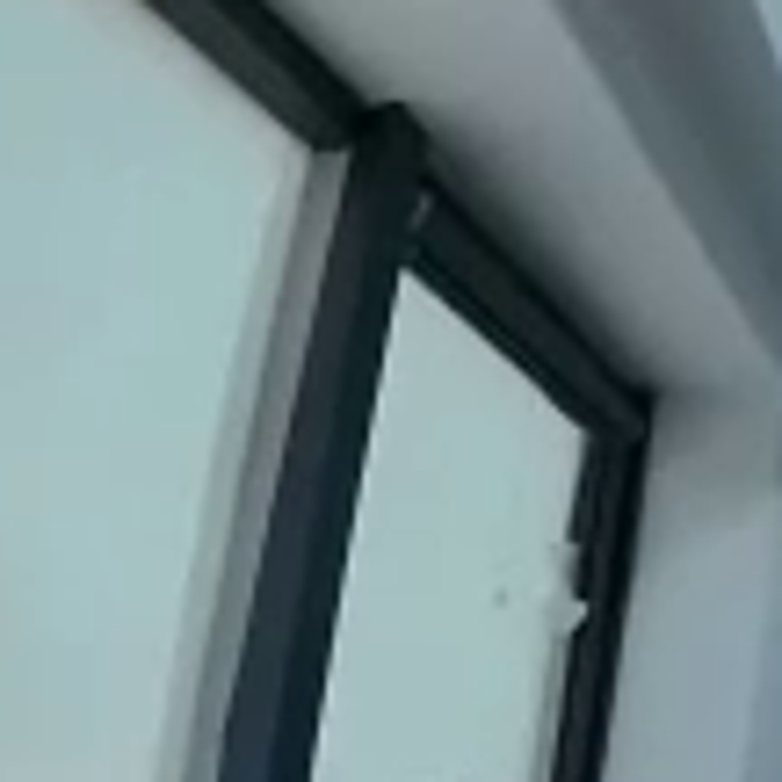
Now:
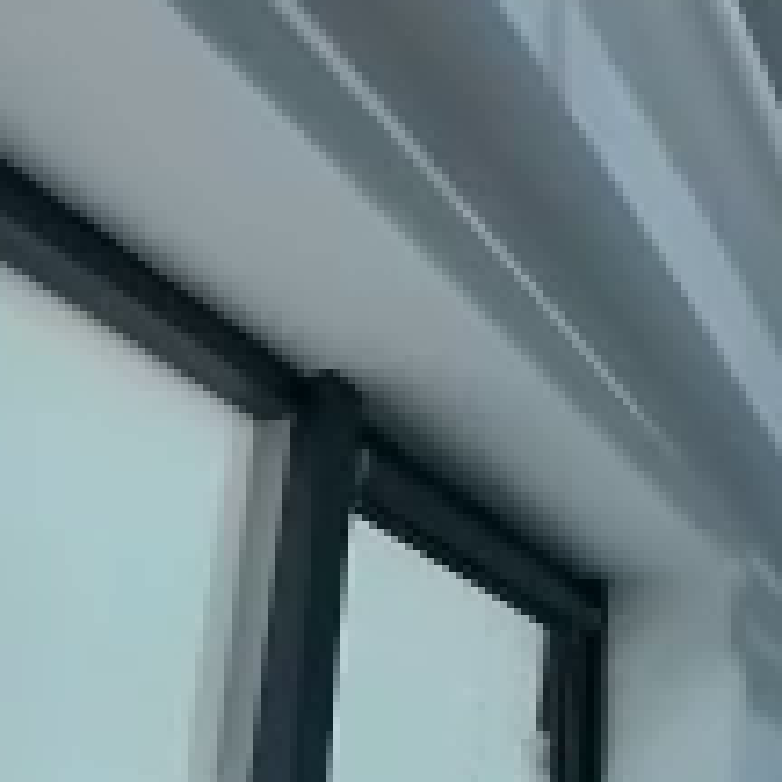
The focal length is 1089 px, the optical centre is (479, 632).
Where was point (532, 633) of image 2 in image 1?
[573, 434]
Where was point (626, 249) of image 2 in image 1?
[730, 21]
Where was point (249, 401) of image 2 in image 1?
[308, 126]
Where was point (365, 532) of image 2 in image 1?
[414, 291]
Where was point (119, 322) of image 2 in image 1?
[177, 17]
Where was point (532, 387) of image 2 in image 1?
[616, 149]
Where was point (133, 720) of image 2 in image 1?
[151, 451]
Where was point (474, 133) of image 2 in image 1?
out of view
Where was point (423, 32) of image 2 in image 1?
out of view
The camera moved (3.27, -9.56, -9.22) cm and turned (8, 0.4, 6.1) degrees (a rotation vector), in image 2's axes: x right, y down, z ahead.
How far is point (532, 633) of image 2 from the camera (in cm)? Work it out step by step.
Match in image 1: (573, 434)
Lens distortion: small
With the camera's turn undone = (573, 434) rotated by (-8, -0.4, -6.1) degrees = (551, 580)
Shift in y = 580 - 633 = -53 px
Pixels from centre = 580 - 632 = -52 px
Depth = (focal length * move down - pixels from centre * move ahead) / shift = (1089 * (-9.56) - (-52) * (-9.22)) / (-53) = (-10410.84 - 479.44) / (-53) = -10890.28 / (-53) = 205.5 cm
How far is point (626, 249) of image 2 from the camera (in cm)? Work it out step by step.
Match in image 1: (730, 21)
Lens distortion: too large to triangulate
Estimated depth: about 148.4 cm
